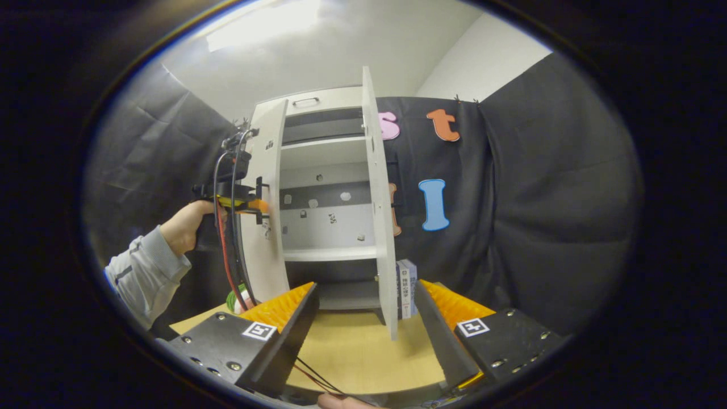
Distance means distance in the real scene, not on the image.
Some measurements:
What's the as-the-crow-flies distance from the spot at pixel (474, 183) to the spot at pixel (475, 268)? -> 60.2 centimetres
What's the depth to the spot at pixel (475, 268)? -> 95.0 centimetres
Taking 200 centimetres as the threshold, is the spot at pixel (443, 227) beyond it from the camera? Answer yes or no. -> no
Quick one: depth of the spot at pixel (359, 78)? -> 152.0 centimetres
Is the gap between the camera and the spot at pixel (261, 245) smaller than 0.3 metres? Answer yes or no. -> no
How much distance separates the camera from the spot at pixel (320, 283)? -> 87.5 centimetres
